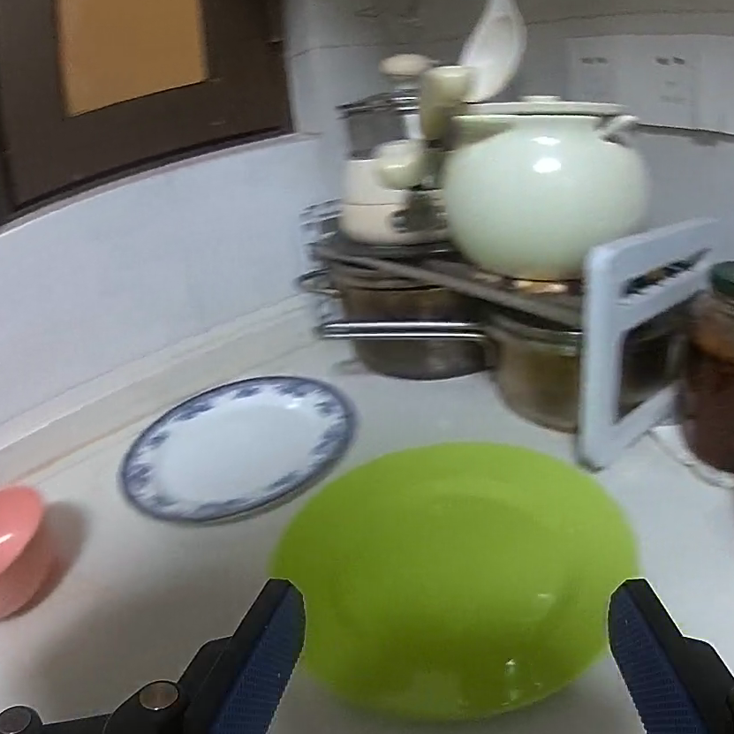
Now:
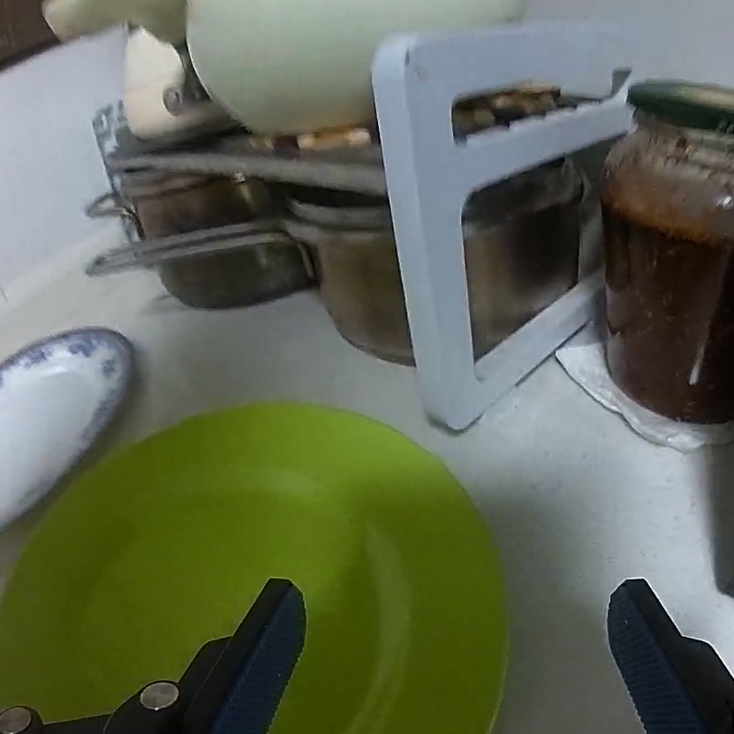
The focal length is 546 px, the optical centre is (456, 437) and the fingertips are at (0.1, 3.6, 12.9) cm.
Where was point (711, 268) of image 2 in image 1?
out of view
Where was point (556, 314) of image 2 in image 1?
[654, 404]
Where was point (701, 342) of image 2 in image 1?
out of view
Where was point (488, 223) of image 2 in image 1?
[622, 346]
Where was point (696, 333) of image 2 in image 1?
out of view
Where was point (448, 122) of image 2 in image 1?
[619, 292]
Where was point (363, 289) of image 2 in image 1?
[536, 378]
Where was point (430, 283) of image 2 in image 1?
[601, 380]
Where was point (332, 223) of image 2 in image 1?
[519, 333]
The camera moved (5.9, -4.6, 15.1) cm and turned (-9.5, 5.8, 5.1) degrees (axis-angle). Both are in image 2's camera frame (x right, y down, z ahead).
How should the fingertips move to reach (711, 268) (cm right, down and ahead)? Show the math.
Match in image 1: out of view, so can't triangulate
Estimated depth ≈ 18.0 cm
Right of the camera ≈ 9.5 cm
Down from the camera ≈ -6.3 cm
Offset = (right, down, depth) - fingertips = (9.5, -6.3, 18.0) - (0.1, 3.6, 12.9) = (9.4, -9.9, 5.1) cm
Between the fingers? no
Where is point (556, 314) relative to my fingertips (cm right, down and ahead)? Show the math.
Match in image 1: (654, 404)
Lens distortion: too large to triangulate
Estimated depth ≈ 26.9 cm
Right of the camera ≈ 5.1 cm
Down from the camera ≈ -6.3 cm
Offset = (right, down, depth) - fingertips = (5.1, -6.3, 26.9) - (0.1, 3.6, 12.9) = (5.0, -9.9, 14.0) cm
Between the fingers? no
